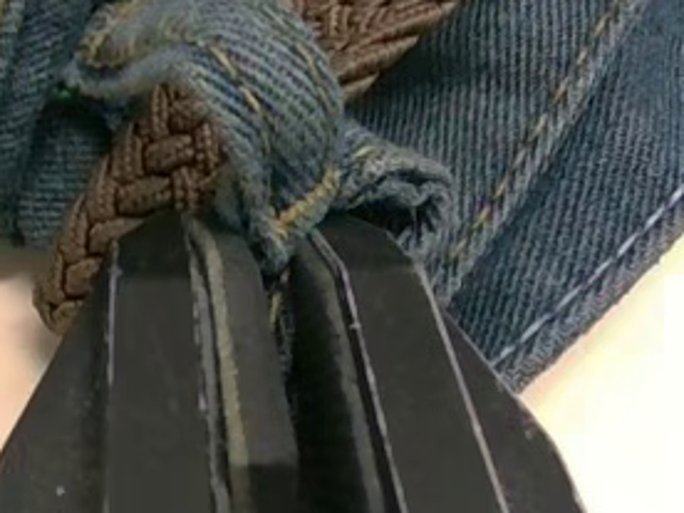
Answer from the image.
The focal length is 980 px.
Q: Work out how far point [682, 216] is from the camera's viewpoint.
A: Approx. 120 millimeters
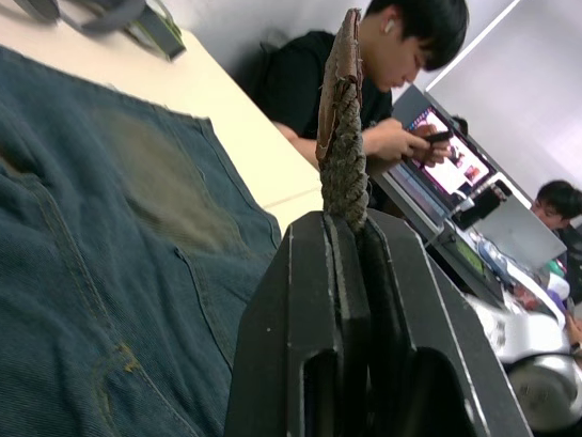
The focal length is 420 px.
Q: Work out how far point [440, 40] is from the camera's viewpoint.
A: Approx. 894 millimeters
